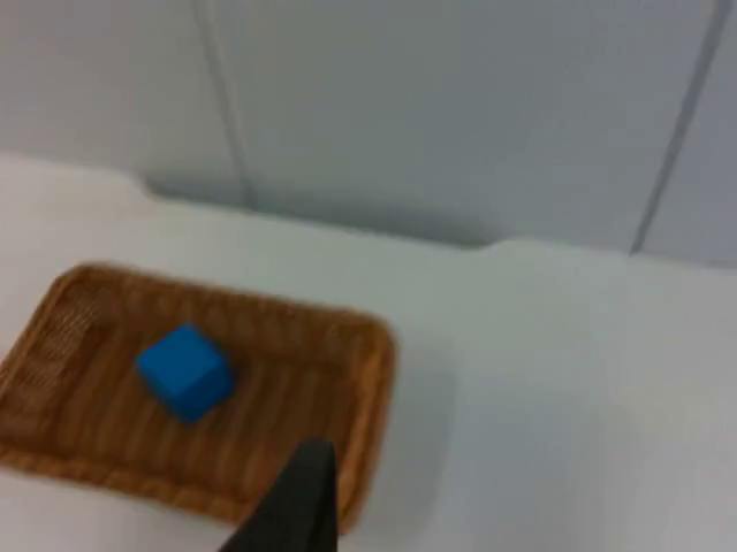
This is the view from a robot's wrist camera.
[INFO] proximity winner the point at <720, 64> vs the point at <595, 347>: The point at <720, 64>.
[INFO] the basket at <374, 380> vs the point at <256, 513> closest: The point at <256, 513>.
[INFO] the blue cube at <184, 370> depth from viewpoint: 0.541 m.
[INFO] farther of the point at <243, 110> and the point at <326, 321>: The point at <243, 110>.
